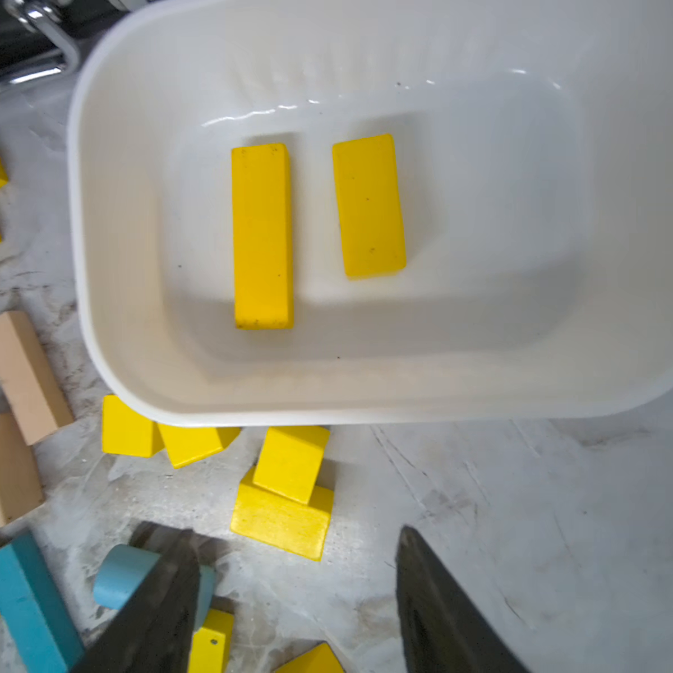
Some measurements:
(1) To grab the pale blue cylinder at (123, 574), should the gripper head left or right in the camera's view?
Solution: left
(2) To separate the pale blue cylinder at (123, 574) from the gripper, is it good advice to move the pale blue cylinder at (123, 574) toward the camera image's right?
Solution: no
